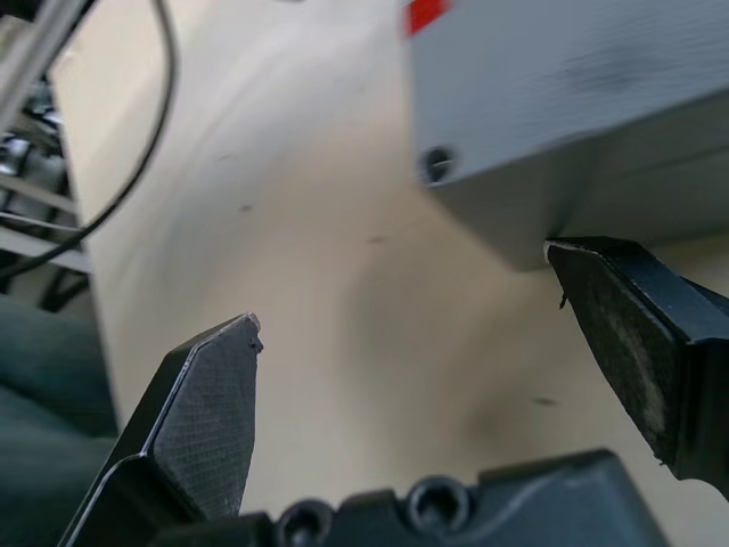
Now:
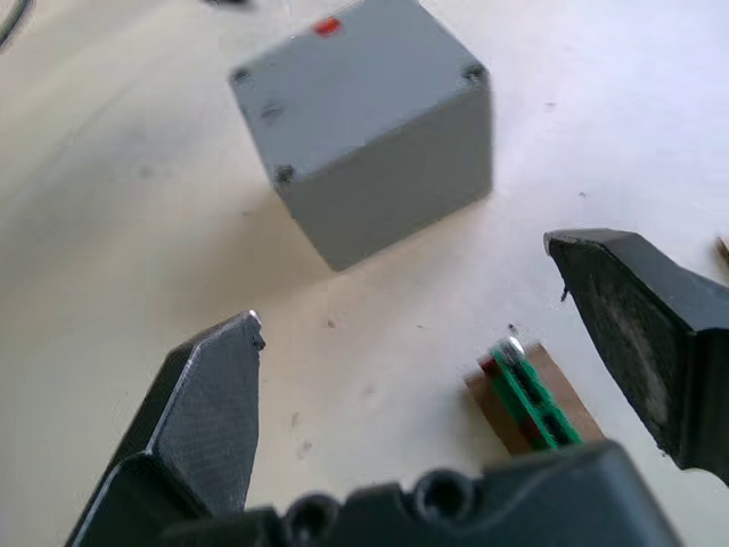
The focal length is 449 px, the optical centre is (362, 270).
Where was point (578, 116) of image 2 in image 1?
out of view
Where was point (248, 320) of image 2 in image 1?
on the gripper
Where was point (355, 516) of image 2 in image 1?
on the gripper
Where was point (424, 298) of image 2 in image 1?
hidden
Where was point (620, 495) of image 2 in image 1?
on the gripper
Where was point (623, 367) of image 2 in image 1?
on the gripper
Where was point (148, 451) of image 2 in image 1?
on the gripper
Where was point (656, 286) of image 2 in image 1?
on the gripper
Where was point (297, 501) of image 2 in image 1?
on the gripper
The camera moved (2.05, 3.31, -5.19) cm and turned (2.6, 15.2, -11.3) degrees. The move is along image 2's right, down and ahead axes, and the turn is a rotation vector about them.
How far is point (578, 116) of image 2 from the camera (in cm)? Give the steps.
In image 1: out of view, so can't triangulate
Estimated depth ≈ 19.8 cm
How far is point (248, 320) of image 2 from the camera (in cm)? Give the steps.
In image 1: it moves with the camera, so can't triangulate
Estimated depth ≈ 10.5 cm
